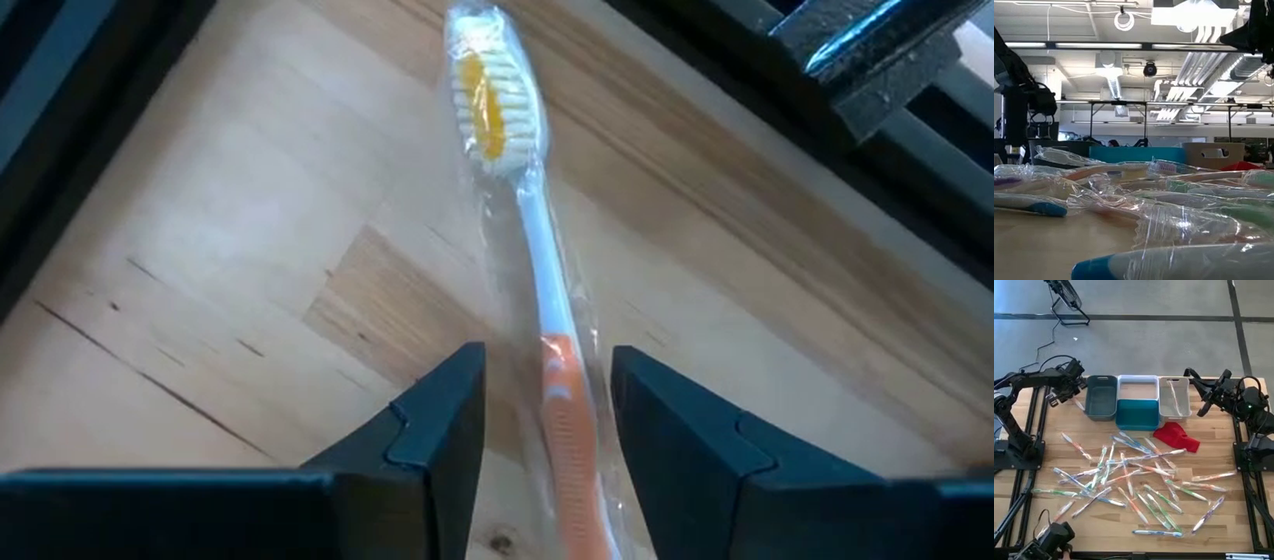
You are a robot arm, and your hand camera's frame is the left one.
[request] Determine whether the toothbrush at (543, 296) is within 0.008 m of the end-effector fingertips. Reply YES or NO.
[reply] NO
